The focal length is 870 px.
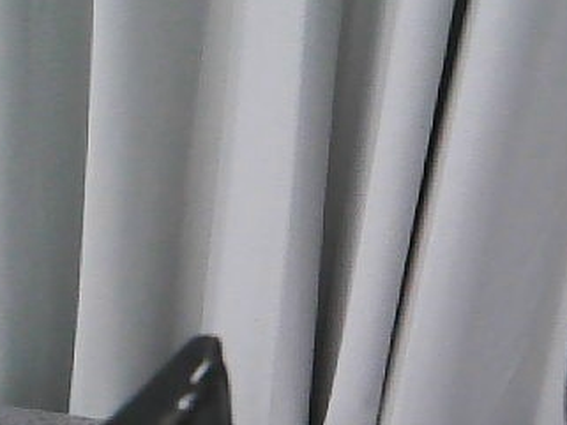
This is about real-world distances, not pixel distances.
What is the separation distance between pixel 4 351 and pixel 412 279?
33.8 centimetres

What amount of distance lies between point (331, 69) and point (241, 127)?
0.080m

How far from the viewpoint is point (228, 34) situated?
64.3cm

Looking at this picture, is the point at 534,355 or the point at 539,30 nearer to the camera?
the point at 539,30

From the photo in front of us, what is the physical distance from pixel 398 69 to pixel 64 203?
0.964ft

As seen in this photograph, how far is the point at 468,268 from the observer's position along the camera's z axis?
62.8 cm

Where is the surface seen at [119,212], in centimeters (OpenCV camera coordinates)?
(-12.2, -0.1, 67.4)

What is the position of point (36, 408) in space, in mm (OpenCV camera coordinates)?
(-202, 161, 770)

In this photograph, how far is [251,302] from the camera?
0.666 metres

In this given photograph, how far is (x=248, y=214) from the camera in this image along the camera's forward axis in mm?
651

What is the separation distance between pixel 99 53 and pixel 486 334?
0.350 metres

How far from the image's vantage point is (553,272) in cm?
65.9

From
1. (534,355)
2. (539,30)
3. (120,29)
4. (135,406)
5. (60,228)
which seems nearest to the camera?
(135,406)

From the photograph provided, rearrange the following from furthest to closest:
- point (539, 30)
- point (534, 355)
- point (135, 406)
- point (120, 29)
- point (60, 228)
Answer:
point (60, 228), point (534, 355), point (120, 29), point (539, 30), point (135, 406)

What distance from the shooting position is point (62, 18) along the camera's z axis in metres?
0.673

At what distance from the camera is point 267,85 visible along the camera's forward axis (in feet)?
2.022

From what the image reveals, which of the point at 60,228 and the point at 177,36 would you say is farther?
the point at 60,228

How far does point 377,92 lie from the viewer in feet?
2.029

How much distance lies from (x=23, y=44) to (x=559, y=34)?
0.395 meters

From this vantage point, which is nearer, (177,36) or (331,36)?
(331,36)

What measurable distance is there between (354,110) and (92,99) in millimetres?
186

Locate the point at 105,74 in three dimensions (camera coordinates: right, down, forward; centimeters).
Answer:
(-12.6, -9.9, 63.6)

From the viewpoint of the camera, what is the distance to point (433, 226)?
0.618 meters
